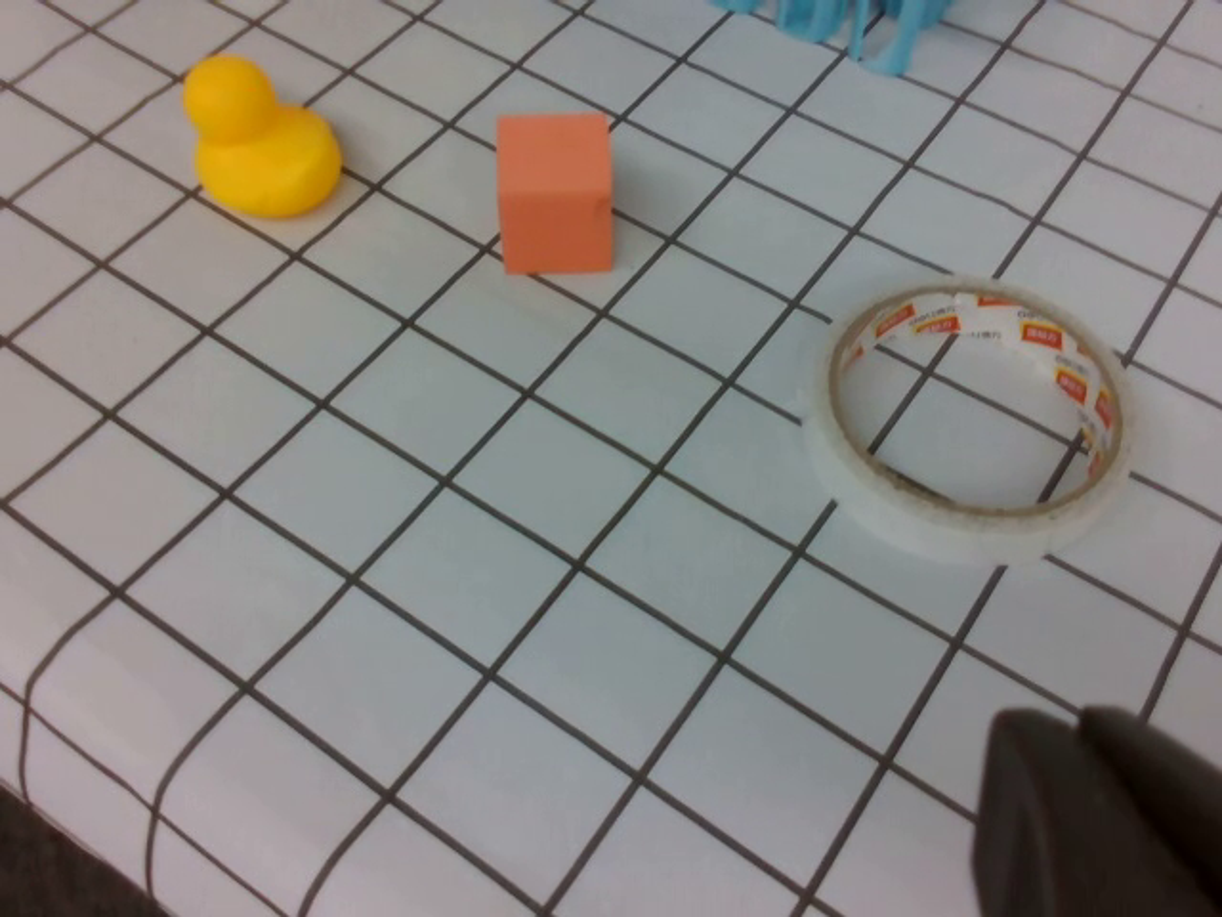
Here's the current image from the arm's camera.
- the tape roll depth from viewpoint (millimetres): 325
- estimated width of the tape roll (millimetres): 91
